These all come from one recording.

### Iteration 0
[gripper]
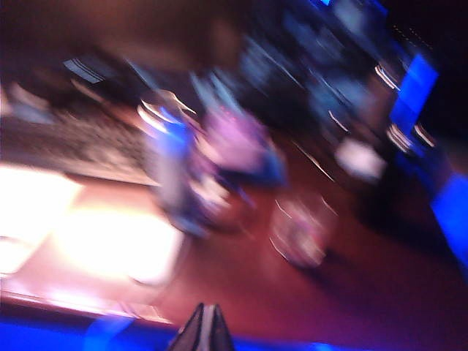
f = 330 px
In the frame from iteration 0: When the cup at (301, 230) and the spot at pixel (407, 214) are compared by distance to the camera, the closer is the cup at (301, 230).

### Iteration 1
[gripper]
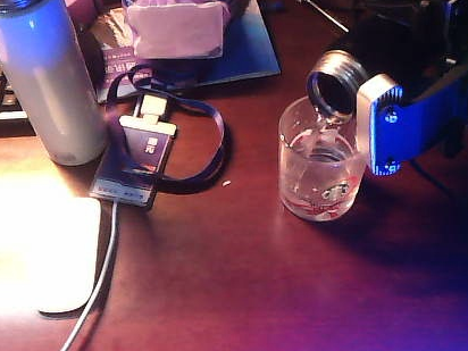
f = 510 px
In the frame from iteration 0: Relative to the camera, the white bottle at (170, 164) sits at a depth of 55.2 cm.
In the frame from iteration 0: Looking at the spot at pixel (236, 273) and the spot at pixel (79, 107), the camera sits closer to the spot at pixel (236, 273).
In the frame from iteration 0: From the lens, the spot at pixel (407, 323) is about 48.4 cm away.
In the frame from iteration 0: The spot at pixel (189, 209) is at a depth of 62.1 cm.
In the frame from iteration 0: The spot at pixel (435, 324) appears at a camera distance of 48.7 cm.
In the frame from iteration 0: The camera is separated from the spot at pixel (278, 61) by 89.3 cm.
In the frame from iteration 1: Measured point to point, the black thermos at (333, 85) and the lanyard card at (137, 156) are 21.8 cm apart.
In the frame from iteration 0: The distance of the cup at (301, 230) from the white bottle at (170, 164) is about 23.8 cm.
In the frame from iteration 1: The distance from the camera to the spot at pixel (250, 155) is 52.4 cm.
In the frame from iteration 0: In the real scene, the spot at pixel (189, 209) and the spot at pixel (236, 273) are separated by 15.9 cm, point to point.
